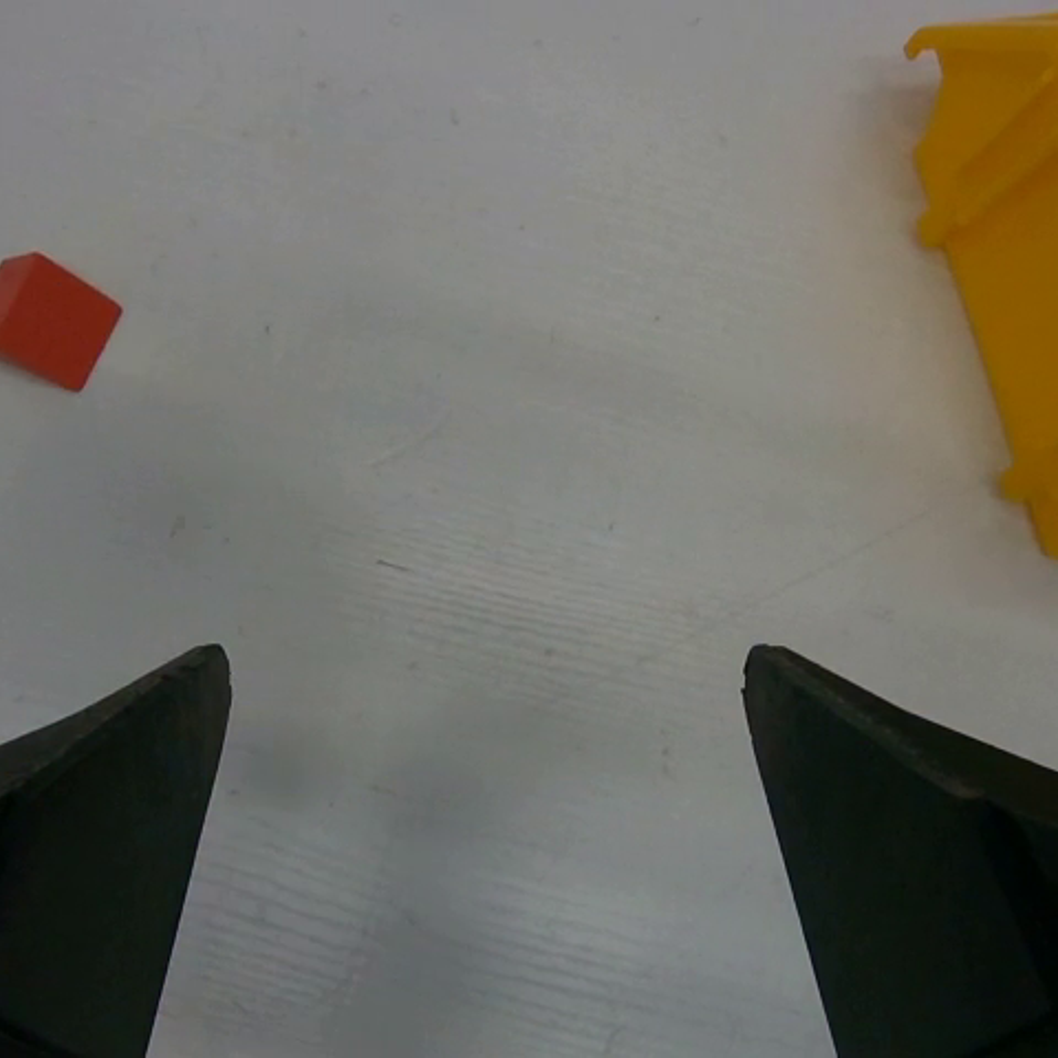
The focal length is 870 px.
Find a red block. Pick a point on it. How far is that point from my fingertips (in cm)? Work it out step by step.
Where the fingertips would meet: pixel (494, 647), depth: about 14.9 cm
Red block: pixel (40, 318), depth: about 23.5 cm
Ahead = object depth - fingertip depth = 23.5 - 14.9 = 8.6 cm
Right of the fingertips: about -12.5 cm
Down from the fingertips: about -7.9 cm
Distance = sqrt(ahead^2 + right^2 + down^2) = sqrt(8.6^2 + (-12.5)^2 + (-7.9)^2) = 17.1 cm
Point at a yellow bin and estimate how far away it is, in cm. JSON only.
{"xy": [1054, 148], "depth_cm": 22.0}
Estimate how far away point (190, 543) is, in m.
0.24
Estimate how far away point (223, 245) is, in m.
0.26
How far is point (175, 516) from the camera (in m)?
0.24
